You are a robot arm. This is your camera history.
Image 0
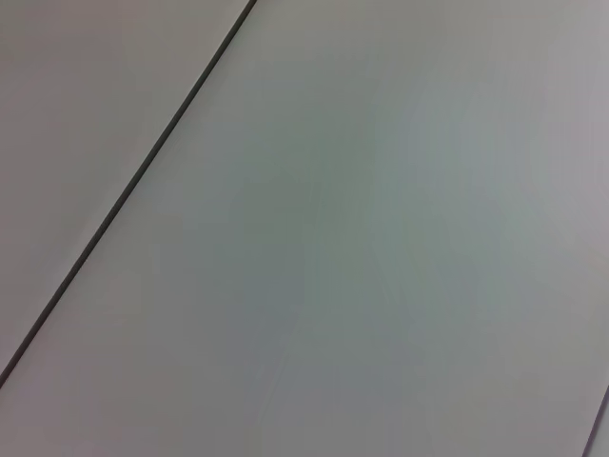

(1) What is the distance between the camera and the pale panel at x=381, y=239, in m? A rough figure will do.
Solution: 0.43
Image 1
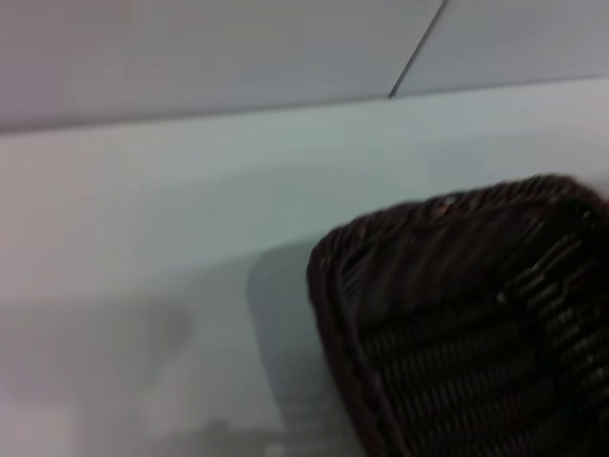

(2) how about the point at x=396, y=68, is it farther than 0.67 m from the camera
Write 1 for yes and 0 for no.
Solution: 0
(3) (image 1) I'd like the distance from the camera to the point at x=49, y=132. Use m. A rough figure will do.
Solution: 0.38
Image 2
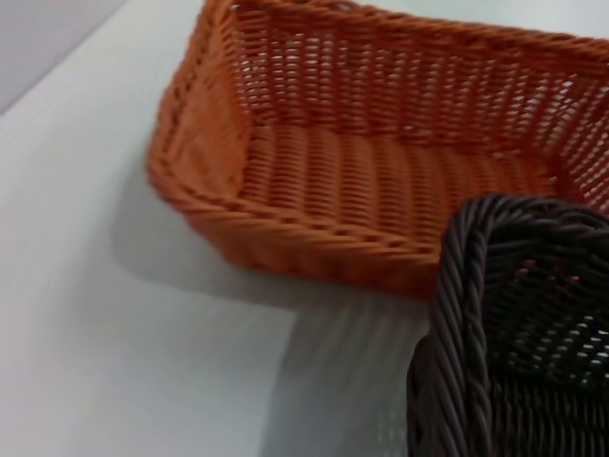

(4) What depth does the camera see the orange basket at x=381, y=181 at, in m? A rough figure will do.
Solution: 0.40
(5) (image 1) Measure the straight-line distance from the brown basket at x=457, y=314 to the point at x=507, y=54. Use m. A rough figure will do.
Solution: 0.24
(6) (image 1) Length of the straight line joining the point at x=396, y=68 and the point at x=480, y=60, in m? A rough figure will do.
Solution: 0.08
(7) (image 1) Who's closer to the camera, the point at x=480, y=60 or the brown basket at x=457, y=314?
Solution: brown basket at x=457, y=314
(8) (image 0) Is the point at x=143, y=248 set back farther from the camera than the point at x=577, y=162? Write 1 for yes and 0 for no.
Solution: 0
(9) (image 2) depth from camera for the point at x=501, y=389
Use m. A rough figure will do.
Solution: 0.30
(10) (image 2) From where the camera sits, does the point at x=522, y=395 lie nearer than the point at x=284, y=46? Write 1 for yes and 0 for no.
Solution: 1
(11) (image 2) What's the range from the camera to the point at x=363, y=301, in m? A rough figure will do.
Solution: 0.35
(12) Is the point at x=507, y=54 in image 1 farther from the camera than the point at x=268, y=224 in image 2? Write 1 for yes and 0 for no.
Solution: 1
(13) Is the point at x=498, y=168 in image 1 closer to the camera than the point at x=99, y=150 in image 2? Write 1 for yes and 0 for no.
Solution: 0
